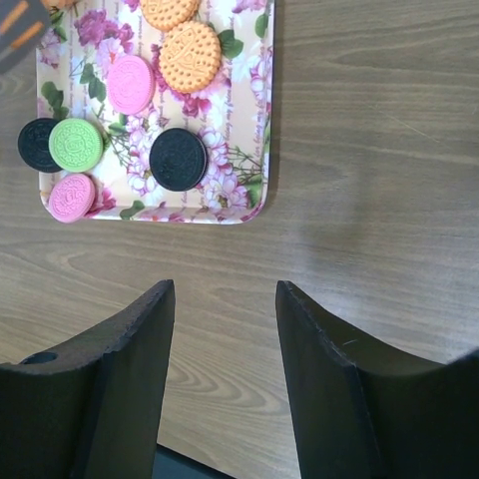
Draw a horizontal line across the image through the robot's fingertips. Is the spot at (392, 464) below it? yes
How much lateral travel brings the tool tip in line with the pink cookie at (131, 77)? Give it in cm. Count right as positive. -7.2
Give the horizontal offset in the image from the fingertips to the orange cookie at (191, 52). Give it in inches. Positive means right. -0.9
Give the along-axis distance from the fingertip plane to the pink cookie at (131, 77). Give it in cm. 21.1
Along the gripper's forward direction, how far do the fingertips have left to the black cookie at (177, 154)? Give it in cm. 15.0
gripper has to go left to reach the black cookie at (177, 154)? yes
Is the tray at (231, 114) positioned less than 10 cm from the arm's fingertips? no
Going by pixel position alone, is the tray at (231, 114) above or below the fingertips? above
